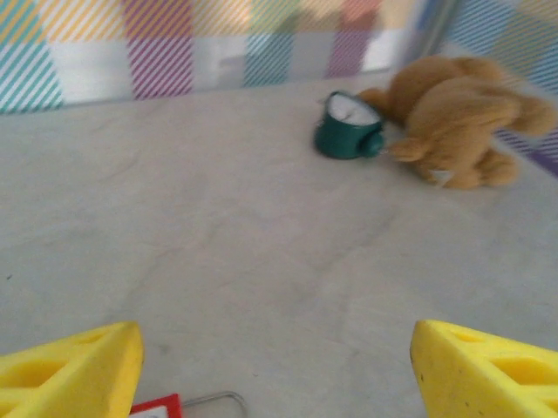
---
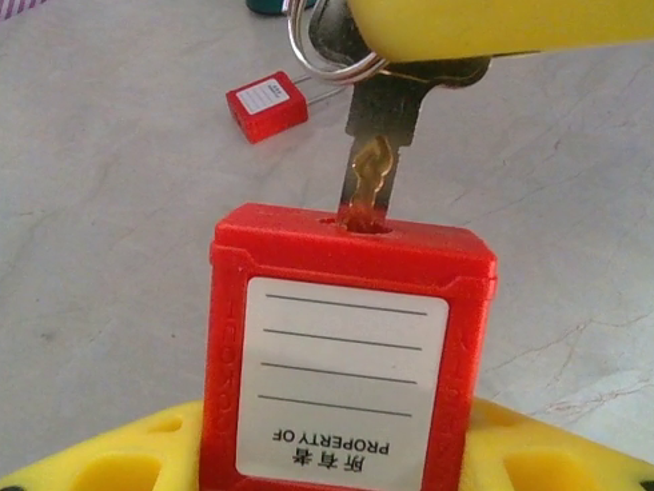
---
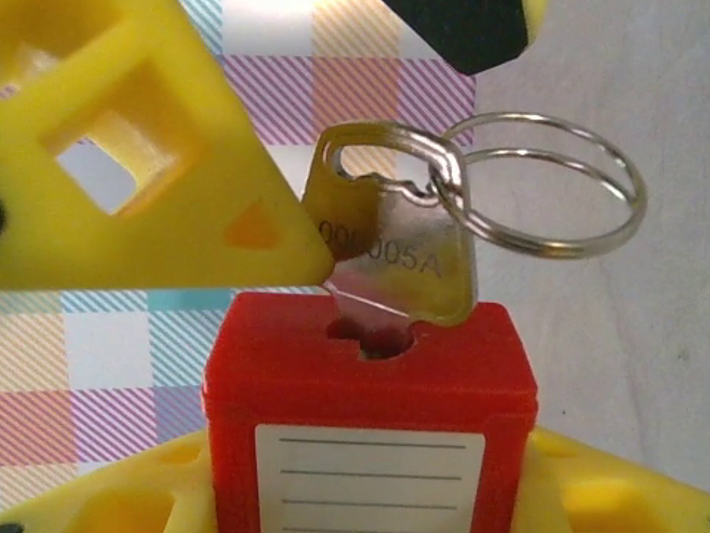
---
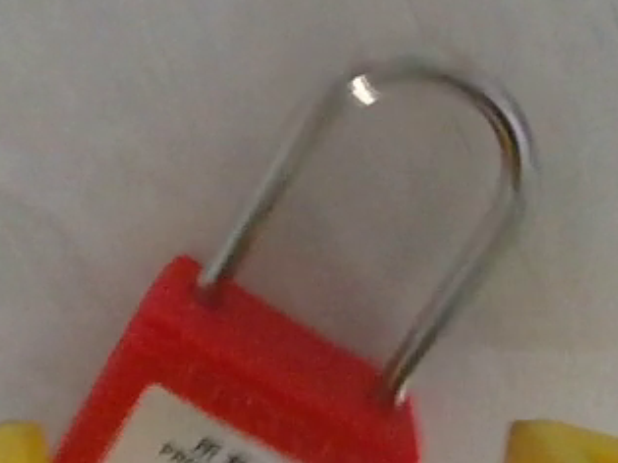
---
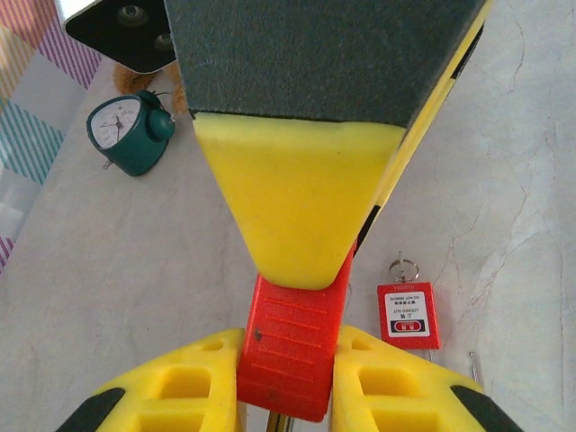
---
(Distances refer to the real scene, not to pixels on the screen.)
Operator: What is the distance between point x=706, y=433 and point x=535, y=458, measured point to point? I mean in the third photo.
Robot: 9.2 inches
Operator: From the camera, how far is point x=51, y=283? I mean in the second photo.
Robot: 12.1 inches
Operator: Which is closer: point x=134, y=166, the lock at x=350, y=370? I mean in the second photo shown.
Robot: the lock at x=350, y=370
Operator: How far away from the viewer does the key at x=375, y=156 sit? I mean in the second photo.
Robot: 3.0 inches
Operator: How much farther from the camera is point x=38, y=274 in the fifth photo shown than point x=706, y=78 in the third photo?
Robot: 7.3 inches
